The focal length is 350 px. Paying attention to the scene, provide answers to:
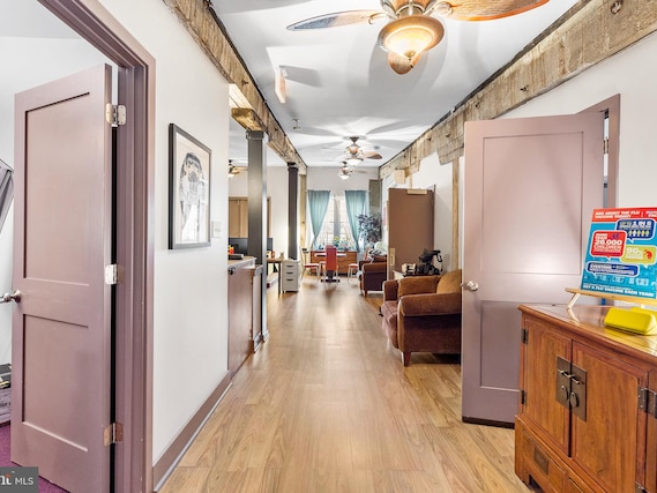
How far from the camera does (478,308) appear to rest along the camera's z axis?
2.39 m

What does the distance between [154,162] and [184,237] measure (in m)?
0.49

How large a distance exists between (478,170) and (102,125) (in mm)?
2216

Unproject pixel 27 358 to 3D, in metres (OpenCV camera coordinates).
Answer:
(-1.59, 0.59, 1.83)

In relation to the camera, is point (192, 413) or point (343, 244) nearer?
point (192, 413)

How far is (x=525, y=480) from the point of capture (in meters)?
1.80

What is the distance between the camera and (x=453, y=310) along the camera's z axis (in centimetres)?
331

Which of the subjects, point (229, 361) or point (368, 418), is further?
point (229, 361)

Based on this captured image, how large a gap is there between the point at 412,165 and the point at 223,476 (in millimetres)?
5781

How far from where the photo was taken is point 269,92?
3907 mm

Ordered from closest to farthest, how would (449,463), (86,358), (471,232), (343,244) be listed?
1. (86,358)
2. (449,463)
3. (471,232)
4. (343,244)

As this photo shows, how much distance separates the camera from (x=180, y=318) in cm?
205

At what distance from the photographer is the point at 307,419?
240 centimetres

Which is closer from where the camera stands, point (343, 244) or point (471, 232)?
point (471, 232)

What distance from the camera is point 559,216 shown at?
2262 mm

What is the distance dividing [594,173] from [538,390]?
55.8 inches

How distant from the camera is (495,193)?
2355 mm

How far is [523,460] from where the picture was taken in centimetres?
181

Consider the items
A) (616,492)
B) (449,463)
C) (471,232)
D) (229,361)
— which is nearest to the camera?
(616,492)

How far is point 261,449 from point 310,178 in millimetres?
8193

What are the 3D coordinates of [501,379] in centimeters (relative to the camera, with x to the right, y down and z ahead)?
(119, 91, 238)

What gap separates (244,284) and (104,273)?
1.88m

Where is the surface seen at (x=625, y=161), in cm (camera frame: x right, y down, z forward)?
(177, -51, 207)
